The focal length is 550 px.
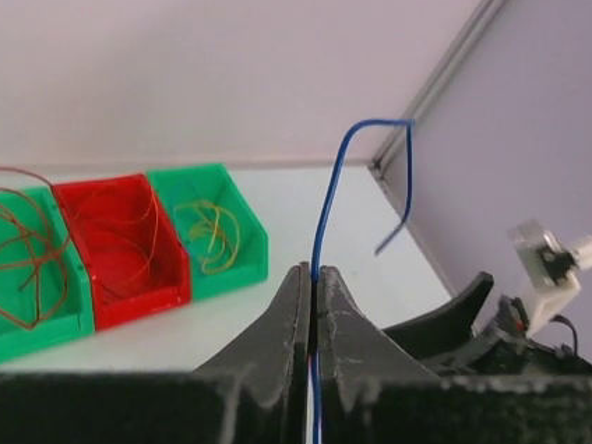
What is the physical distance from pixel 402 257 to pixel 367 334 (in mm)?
883

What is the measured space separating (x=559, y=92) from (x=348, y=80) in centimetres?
33.6

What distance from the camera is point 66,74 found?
68.7 centimetres

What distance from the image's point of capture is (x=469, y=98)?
3.158ft

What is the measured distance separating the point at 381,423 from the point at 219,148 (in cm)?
90.5

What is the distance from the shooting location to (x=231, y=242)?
0.798 metres

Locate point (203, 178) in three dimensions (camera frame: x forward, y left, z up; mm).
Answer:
(789, 132, 63)

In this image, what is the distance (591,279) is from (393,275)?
0.307 m

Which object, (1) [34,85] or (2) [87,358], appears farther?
(1) [34,85]

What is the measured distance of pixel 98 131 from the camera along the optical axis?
30.86 inches

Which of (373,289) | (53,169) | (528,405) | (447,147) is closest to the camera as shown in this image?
(528,405)

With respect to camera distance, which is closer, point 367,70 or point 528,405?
point 528,405

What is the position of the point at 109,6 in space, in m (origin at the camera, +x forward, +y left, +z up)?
(0.638, 0.217, 0.252)

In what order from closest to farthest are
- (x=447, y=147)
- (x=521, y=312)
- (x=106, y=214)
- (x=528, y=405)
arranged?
(x=528, y=405), (x=521, y=312), (x=106, y=214), (x=447, y=147)

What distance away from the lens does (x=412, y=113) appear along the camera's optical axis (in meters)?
1.057

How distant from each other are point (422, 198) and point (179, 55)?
562mm

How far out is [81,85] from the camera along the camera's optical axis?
710 mm

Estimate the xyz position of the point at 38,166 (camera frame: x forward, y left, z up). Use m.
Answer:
(0.785, 0.365, 0.078)

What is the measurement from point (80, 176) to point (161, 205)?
0.178 meters

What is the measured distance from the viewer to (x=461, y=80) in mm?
973

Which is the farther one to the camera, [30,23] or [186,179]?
[186,179]

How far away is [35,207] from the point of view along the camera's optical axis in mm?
637

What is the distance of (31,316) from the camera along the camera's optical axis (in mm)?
628
